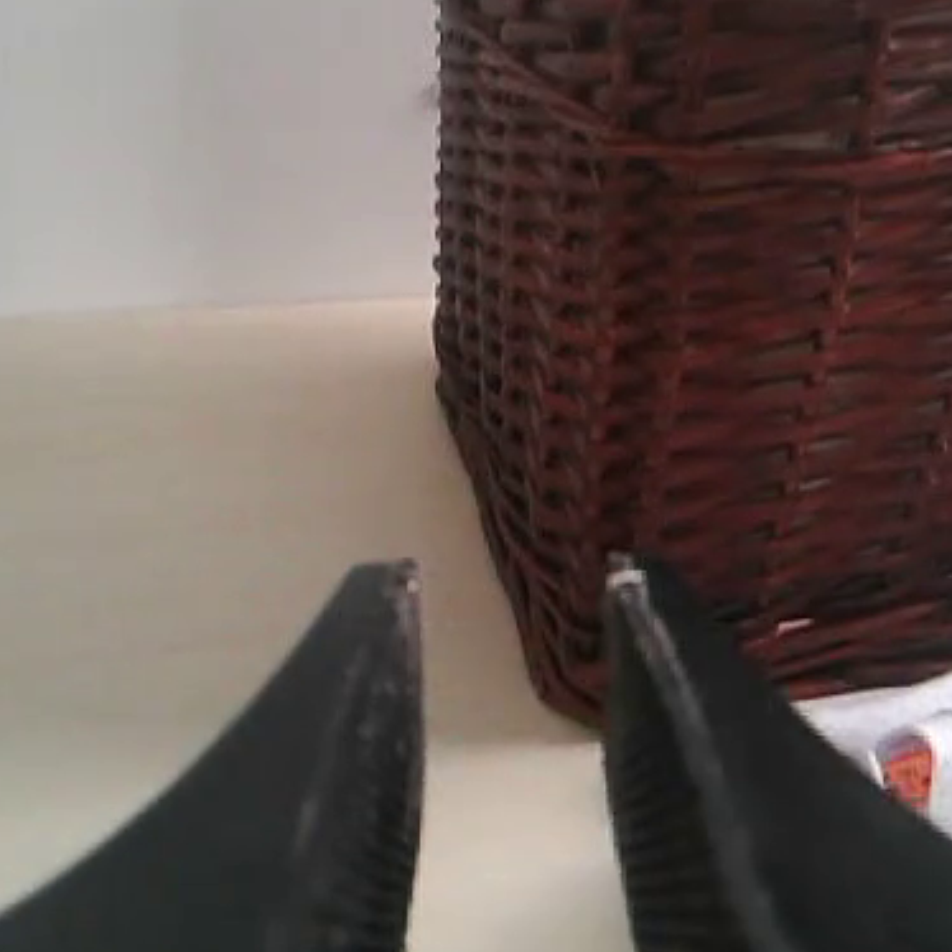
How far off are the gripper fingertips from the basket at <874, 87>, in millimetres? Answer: 239mm
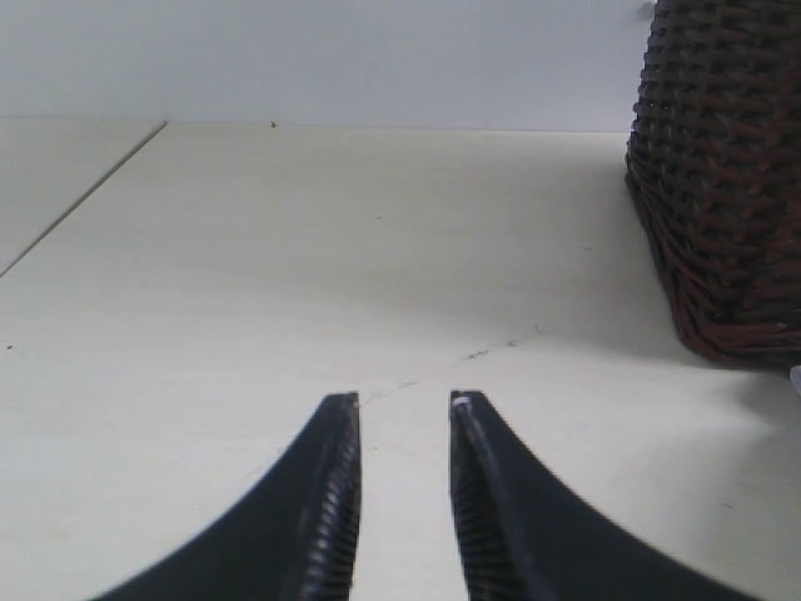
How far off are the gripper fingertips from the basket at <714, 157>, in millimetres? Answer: 303mm
